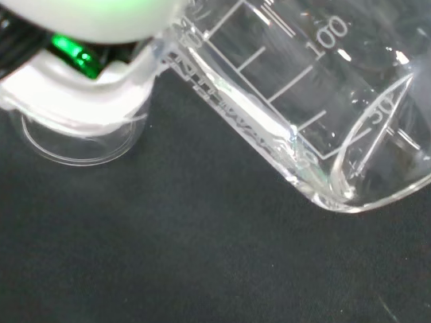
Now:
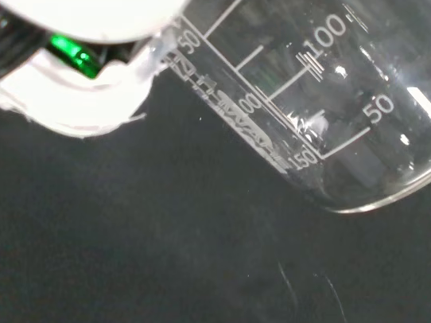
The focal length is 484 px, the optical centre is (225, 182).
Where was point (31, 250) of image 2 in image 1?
[92, 299]
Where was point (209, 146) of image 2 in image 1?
[271, 175]
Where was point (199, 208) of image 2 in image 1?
[270, 240]
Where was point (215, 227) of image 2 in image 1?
[292, 260]
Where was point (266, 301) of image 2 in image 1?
out of view
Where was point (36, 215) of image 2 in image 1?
[94, 263]
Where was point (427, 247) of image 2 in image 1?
out of view
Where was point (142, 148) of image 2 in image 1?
[199, 184]
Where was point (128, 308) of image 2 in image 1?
out of view
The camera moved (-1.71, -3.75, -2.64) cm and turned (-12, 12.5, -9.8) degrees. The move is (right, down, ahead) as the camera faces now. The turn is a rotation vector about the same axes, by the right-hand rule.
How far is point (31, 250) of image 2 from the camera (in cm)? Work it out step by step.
In image 1: (92, 299)
Lens distortion: small
Without the rotation = (92, 299) rotated by (12, -12.5, 9.8) degrees = (-37, 166)
Disparity in y = 166 − 250 = -84 px
Pixels from centre = 166 − 182 = -16 px
Depth = (focal length × move down − pixels from centre × move ahead) / disparity = (484 × (-3.75) − (-16) × (-2.64)) / (-84) = (-1815 − 42.24) / (-84) = -1857.24 / (-84) = 22.1 cm
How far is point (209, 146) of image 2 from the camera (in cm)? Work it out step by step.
In image 1: (271, 175)
Lens distortion: small
Without the rotation = (271, 175) rotated by (12, -12.5, 9.8) degrees = (174, 71)
Disparity in y = 71 − 146 = -75 px
Pixels from centre = 71 − 182 = -111 px
Depth = (focal length × move down − pixels from centre × move ahead) / disparity = (484 × (-3.75) − (-111) × (-2.64)) / (-75) = (-1815 − 293.04) / (-75) = -2108.04 / (-75) = 28.1 cm
